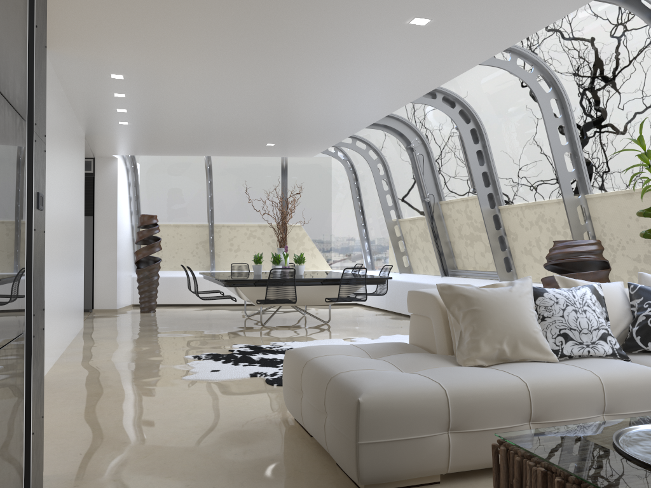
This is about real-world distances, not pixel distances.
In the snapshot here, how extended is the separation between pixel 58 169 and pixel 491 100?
199 inches

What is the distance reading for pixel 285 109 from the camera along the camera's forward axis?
277 inches

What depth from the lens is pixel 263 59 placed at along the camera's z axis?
5217 millimetres

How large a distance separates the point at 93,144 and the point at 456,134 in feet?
19.1

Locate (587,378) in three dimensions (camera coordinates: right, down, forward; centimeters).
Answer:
(136, 70, 294)

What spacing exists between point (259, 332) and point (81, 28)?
15.1ft

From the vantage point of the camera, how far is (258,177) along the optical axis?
11781 mm

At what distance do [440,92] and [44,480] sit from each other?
6.25 metres

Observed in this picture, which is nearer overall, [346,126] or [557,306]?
[557,306]

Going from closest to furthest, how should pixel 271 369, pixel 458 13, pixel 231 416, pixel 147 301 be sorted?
1. pixel 231 416
2. pixel 458 13
3. pixel 271 369
4. pixel 147 301

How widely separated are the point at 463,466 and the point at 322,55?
3752mm

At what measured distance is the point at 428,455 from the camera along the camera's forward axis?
2.60 meters

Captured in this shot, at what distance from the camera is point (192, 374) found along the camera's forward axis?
514cm

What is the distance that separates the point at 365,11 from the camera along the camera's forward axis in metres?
4.19

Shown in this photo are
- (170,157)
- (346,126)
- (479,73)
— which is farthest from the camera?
(170,157)

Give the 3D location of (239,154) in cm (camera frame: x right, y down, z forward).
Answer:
(-155, -163, 1020)

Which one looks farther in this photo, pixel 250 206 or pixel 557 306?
pixel 250 206

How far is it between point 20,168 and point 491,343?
8.15ft

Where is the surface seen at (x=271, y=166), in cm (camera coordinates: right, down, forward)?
(-111, -161, 1168)

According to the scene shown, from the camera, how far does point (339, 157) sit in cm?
1133

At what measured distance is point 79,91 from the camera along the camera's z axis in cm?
626

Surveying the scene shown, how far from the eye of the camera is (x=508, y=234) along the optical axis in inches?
296
